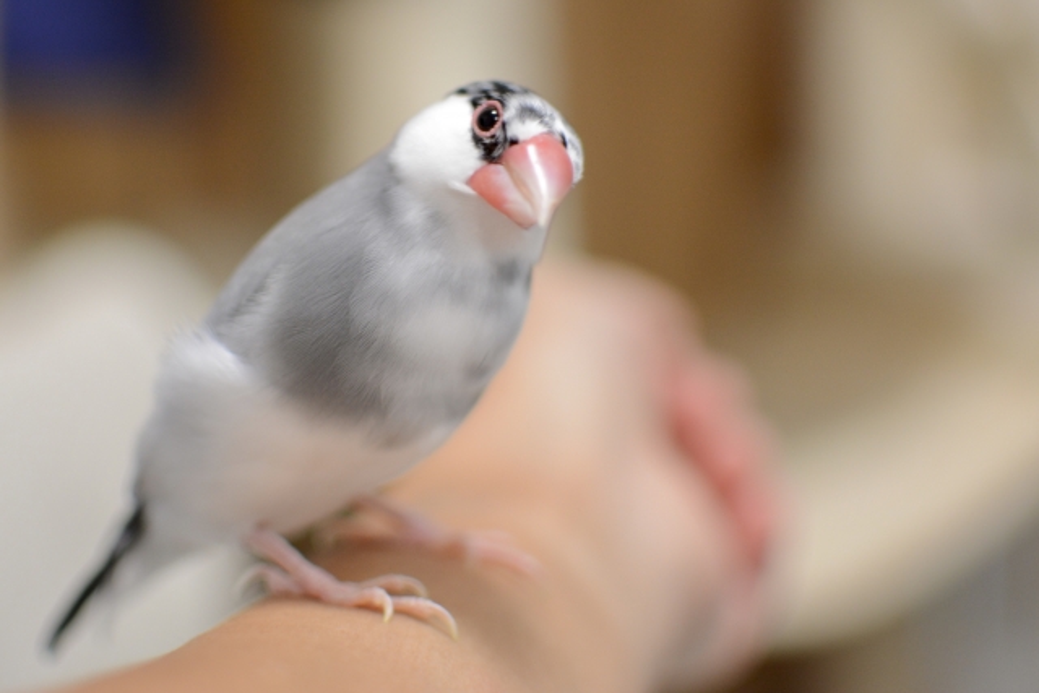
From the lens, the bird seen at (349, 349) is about 236mm away.
